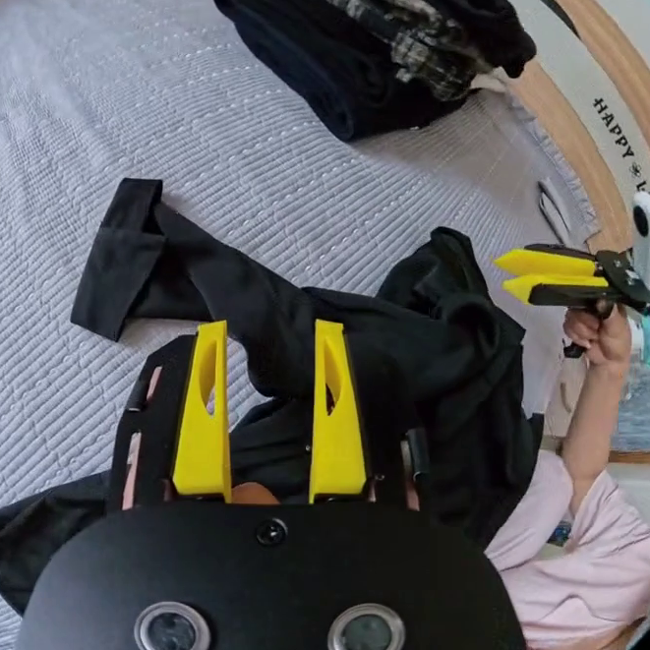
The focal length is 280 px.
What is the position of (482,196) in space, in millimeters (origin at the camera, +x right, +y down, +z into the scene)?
(277, -213, 409)

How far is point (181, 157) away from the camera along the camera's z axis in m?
0.222

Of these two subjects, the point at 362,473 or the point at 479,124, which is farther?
the point at 479,124

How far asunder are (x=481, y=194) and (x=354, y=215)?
11.31 inches

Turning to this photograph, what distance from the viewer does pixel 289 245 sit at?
25.3 cm

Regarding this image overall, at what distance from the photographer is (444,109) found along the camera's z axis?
1.244ft

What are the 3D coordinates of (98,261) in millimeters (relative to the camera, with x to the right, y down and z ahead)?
(-180, -51, 170)

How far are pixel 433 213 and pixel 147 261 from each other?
341mm

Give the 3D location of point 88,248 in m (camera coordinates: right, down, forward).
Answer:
(-0.205, -0.067, 0.178)

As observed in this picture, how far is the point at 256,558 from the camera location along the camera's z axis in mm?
41

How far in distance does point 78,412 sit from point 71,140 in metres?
0.287

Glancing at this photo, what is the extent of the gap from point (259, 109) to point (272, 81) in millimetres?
74

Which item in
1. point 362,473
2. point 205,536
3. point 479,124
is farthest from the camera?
point 479,124

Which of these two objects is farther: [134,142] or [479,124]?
[479,124]

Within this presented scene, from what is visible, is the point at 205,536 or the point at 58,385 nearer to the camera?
the point at 205,536

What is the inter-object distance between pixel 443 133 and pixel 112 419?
0.611 m

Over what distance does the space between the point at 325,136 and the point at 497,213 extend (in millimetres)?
329

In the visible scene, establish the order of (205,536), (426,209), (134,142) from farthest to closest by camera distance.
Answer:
(426,209) > (134,142) > (205,536)

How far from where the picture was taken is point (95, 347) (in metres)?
0.172

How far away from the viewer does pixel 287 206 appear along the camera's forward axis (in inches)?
10.17

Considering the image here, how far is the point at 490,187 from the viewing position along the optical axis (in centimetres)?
42.9

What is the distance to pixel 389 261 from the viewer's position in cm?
29.7

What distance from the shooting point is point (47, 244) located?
0.524 feet
